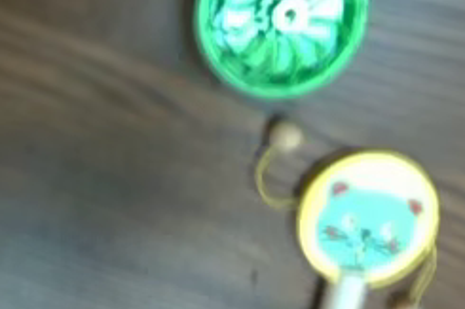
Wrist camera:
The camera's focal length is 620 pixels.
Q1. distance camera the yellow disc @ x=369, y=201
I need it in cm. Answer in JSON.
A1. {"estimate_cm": 21.9}

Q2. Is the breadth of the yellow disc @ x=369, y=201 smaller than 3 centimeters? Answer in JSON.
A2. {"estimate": false}

